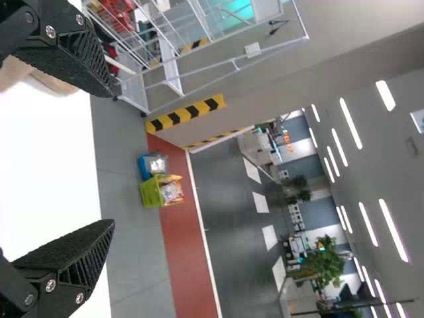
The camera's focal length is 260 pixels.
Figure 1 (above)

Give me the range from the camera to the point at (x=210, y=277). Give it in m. 2.85 m.
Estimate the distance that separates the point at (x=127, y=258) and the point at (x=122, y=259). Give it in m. 0.05 m.
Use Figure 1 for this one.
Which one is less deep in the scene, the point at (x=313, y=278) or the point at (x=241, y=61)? The point at (x=241, y=61).
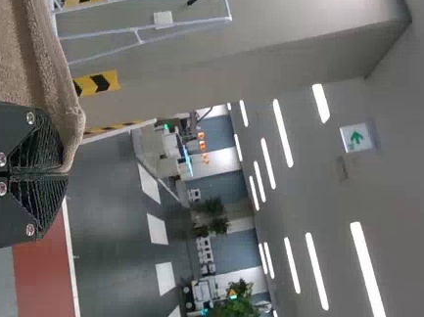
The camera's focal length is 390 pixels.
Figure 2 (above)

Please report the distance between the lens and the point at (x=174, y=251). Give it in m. 9.32 m.
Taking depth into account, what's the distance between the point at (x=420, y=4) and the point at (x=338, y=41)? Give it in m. 0.50 m.
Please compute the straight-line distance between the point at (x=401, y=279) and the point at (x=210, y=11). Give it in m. 2.72 m.
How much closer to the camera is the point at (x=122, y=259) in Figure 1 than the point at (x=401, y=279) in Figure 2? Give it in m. 1.65 m.
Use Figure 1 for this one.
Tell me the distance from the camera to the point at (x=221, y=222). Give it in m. 3.74 m.
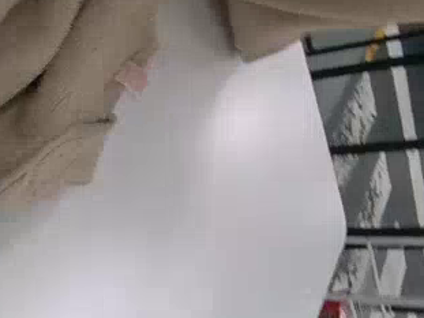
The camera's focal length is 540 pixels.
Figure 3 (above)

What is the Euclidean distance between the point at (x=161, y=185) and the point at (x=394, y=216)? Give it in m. 4.75 m.
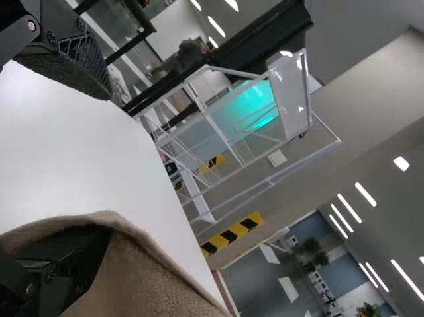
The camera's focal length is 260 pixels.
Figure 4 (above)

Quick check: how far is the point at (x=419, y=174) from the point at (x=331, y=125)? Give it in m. 2.21 m.
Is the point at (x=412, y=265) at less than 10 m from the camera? Yes.
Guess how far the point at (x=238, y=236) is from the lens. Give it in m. 2.05 m.
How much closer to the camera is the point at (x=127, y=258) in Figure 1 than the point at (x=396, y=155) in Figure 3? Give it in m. 3.39 m.
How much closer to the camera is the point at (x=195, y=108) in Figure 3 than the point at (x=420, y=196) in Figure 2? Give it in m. 2.28 m.
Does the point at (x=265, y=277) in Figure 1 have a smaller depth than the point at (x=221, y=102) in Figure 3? No.
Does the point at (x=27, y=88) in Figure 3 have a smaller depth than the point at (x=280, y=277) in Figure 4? Yes.
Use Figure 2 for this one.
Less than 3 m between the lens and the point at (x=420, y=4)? Yes.
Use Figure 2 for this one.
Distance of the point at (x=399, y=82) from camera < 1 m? No.
